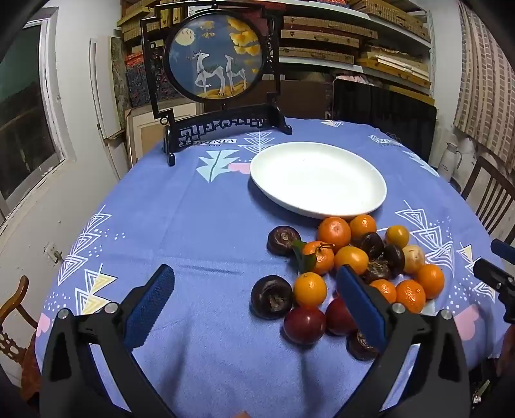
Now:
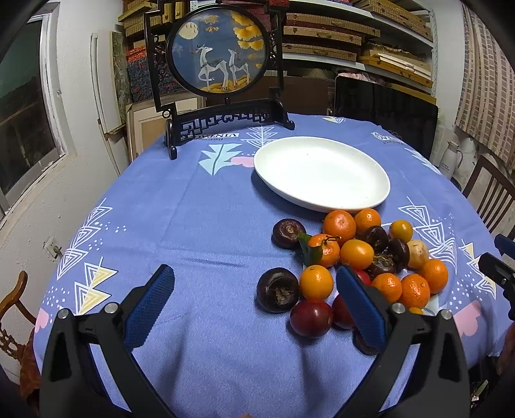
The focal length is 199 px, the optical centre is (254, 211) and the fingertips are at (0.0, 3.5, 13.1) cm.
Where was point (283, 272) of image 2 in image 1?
[277, 279]
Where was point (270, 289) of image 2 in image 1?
[263, 296]
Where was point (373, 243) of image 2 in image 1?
[367, 250]
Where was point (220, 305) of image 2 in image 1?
[216, 312]
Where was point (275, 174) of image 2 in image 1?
[270, 181]
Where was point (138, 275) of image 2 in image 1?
[137, 281]
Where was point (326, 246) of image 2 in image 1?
[320, 253]
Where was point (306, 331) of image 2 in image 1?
[299, 337]
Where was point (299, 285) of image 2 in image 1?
[293, 292]
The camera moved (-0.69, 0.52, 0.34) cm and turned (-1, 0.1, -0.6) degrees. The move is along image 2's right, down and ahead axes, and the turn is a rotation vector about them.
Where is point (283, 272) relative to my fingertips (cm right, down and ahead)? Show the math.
Same point in image 1: (277, 279)
Lens distortion: small
Without the rotation = (277, 279) rotated by (1, -0.1, 0.6) degrees = (276, 275)
Parallax in x = 276 − 283 = -7 px, too small to triangulate
Estimated depth ≈ 17.9 cm
Right of the camera ≈ 2.7 cm
Down from the camera ≈ 5.7 cm
From the fingertips = (right, down, depth) − fingertips = (2.7, 5.7, 17.9) − (0.0, 3.5, 13.1) = (2.7, 2.2, 4.8) cm
If I closed now, would that point be between the fingertips? no
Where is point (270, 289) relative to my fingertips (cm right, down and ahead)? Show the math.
Same point in image 1: (263, 296)
Lens distortion: small
Without the rotation = (263, 296) rotated by (1, -0.1, 0.6) degrees = (262, 292)
Parallax in x = 262 − 270 = -8 px, too small to triangulate
Estimated depth ≈ 17.0 cm
Right of the camera ≈ 1.4 cm
Down from the camera ≈ 7.0 cm
From the fingertips = (right, down, depth) − fingertips = (1.4, 7.0, 17.0) − (0.0, 3.5, 13.1) = (1.4, 3.5, 3.9) cm
If I closed now, would that point be between the fingertips? no
